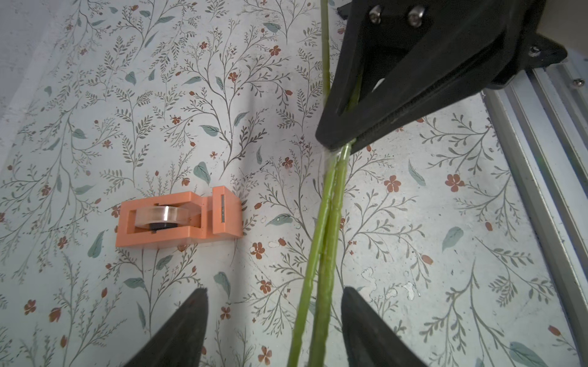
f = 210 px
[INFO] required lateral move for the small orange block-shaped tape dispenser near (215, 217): left
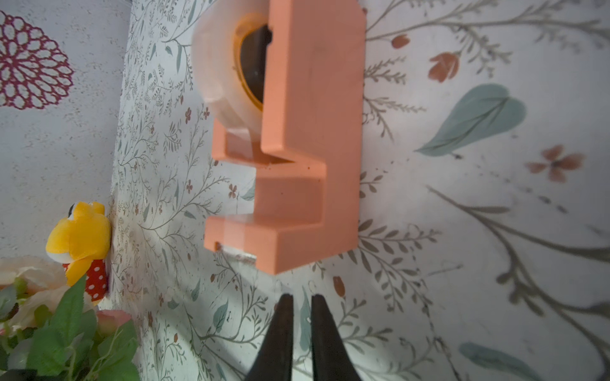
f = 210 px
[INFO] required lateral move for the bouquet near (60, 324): left
